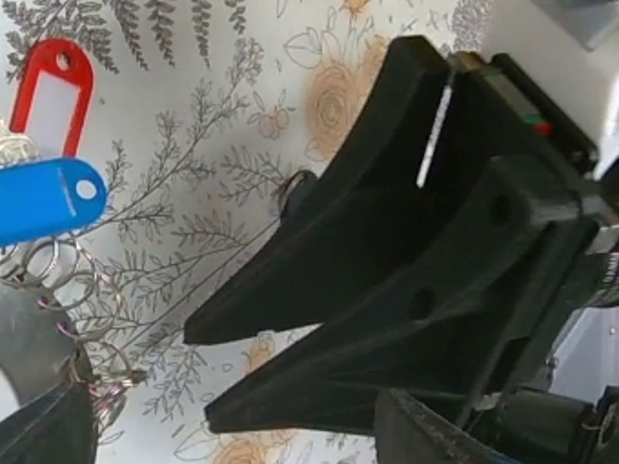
[request] In a list sorted by decreasing x-coordinate, would an object exactly at the image centre come after or before the blue tag at 39,199?
[reply] before
[request] Because of the red tag at 59,71, which side of the frame is the risky lane, left or right?
[reply] left
[request] Does the right half of the photo contain more or less of the blue tag at 39,199 than the left half?
[reply] less
[request] Is less or more of the red tag at 59,71 found on the photo's left half than on its right half?
[reply] more
